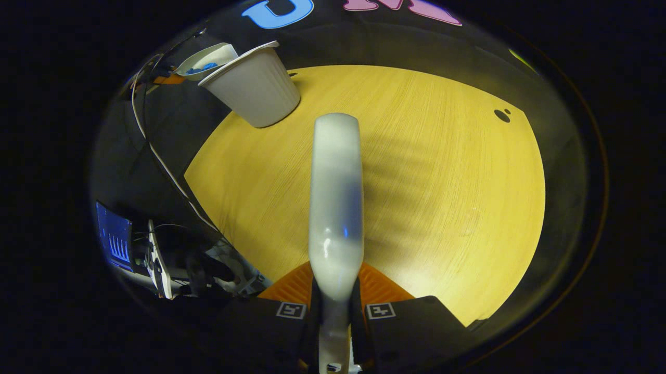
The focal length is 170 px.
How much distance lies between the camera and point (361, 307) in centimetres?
7.0

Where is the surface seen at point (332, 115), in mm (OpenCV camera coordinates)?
(-1, -69, 121)

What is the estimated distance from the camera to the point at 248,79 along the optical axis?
23.7 centimetres

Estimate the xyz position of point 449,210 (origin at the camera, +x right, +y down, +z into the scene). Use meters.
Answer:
(0.182, 0.034, 0.216)

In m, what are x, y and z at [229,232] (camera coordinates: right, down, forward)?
(-0.235, 0.107, 0.309)

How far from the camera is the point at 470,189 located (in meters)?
0.214

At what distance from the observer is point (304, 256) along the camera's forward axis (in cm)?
25.4

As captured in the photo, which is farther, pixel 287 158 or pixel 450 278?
pixel 287 158

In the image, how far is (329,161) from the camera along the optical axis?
0.362ft

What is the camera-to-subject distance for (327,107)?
365mm

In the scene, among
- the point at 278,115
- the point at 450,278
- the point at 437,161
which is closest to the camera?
the point at 450,278

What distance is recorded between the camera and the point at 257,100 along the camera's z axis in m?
0.306

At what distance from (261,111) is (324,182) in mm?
364

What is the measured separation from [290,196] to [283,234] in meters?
0.080

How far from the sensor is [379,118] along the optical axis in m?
0.313

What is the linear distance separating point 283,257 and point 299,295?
0.201m

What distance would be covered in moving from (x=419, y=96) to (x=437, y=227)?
0.351 meters

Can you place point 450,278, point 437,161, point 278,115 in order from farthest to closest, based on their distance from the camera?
point 278,115 → point 437,161 → point 450,278

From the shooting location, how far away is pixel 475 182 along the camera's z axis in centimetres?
21.4

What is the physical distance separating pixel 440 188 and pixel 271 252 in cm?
31.9

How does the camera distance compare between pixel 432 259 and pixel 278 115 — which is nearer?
pixel 432 259

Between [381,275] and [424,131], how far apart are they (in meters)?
0.301
